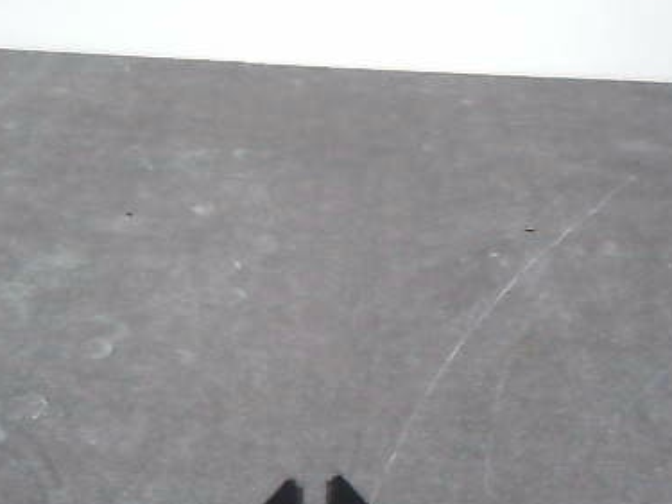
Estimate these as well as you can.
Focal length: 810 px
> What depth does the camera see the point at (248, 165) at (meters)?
About 0.517 m
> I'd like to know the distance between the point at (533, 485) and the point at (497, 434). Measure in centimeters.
About 2.7 cm
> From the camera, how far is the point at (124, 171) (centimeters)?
About 49.5 cm
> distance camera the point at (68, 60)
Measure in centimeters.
About 66.9 cm
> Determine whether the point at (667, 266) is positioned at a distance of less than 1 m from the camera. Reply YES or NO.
YES
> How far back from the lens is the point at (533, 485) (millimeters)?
About 290 mm
